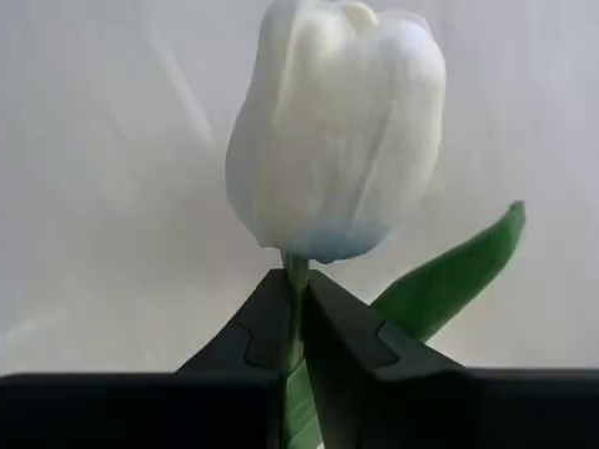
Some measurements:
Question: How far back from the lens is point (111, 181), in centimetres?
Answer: 14.5

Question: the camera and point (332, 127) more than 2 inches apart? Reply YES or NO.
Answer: YES.

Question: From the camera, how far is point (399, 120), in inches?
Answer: 3.3

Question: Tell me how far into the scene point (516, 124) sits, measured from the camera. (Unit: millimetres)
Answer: 139

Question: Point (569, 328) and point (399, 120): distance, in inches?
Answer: 4.5

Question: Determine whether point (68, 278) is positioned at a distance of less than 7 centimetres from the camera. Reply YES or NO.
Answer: NO.

